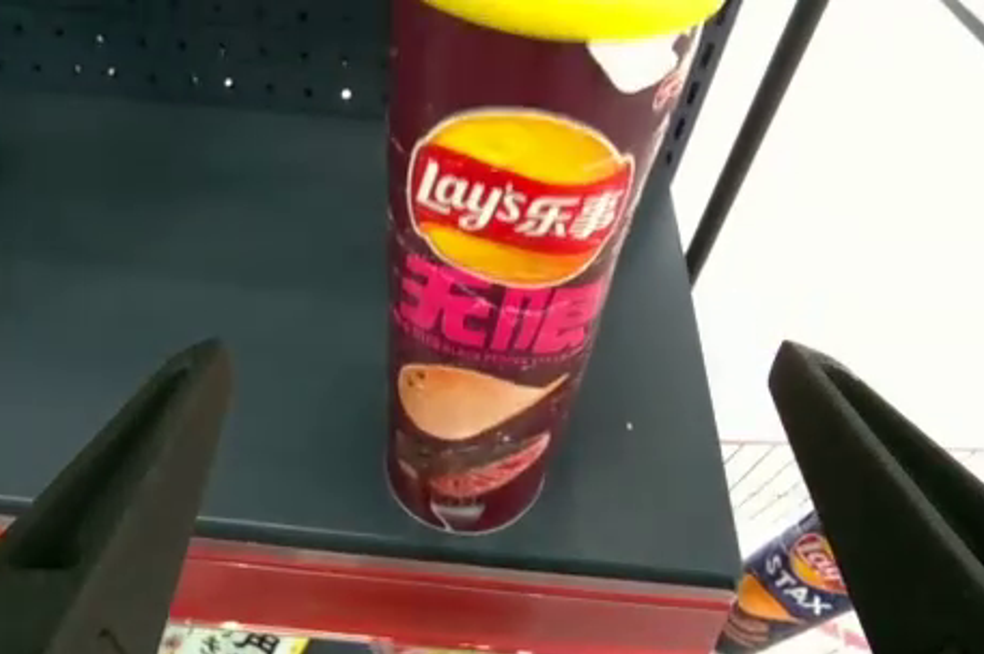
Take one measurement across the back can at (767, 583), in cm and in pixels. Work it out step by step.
Actual span ≈ 6.6 cm
Opposite edges: (753, 553), (792, 635)
Apparent span = √((792 − 753)² + (635 − 553)²) = 91 px
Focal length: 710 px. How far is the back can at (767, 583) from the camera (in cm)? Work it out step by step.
Distance from the camera = focal length × actual span ÷ apparent span = 710 × 6.6 ÷ 91 = 51.5 cm
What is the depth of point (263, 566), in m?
0.268
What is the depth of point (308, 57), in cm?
42.2
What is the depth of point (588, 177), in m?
0.133
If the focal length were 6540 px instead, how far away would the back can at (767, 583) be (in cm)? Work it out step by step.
Distance from the camera = focal length × actual span ÷ apparent span = 6540 × 6.6 ÷ 91 = 474.3 cm
